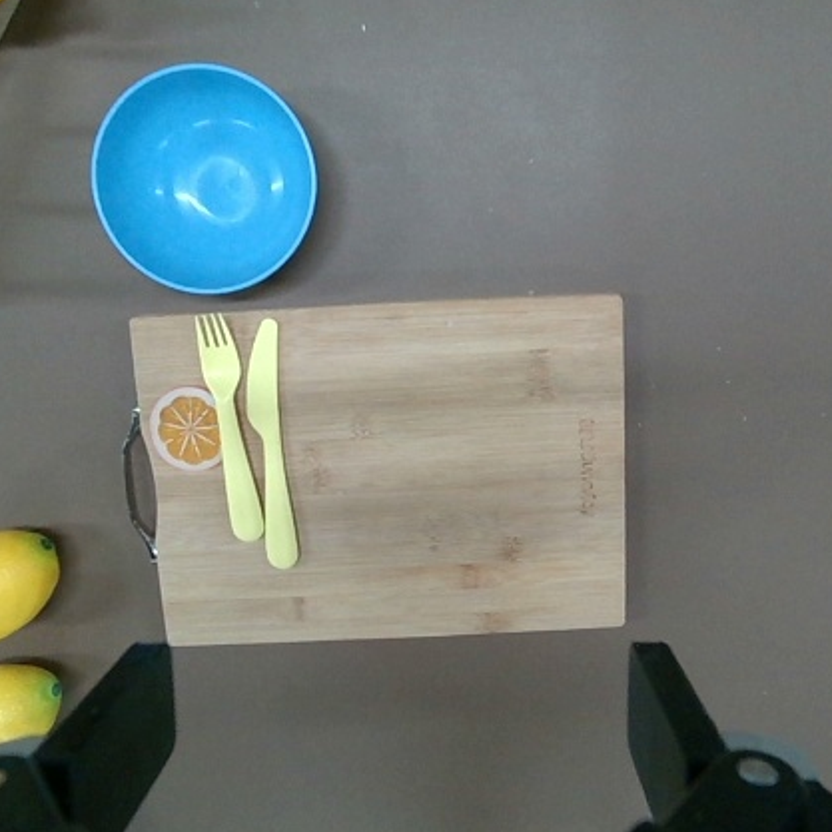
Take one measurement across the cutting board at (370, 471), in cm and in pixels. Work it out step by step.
Actual span: about 32.3 cm
Edges: (154, 482), (622, 460)
Apparent span = sqrt((622 - 154)^2 + (482 - 460)^2) = 469 px
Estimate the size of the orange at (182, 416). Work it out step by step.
Actual span: about 5.6 cm
Edges: (179, 387), (190, 469)
Apparent span = sqrt((190 - 179)^2 + (469 - 387)^2) = 83 px
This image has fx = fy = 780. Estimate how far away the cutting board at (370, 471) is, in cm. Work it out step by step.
Distance = focal length * actual span / apparent span = 780 * 32.3 / 469 = 53.7 cm
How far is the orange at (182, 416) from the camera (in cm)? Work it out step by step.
Distance = focal length * actual span / apparent span = 780 * 5.6 / 83 = 52.6 cm
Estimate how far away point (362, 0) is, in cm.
49.7
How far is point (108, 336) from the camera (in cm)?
53.0
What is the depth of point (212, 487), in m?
0.532
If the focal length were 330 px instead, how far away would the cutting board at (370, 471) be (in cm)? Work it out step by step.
Distance = focal length * actual span / apparent span = 330 * 32.3 / 469 = 22.7 cm
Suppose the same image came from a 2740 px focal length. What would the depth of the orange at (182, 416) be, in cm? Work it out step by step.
Distance = focal length * actual span / apparent span = 2740 * 5.6 / 83 = 184.9 cm
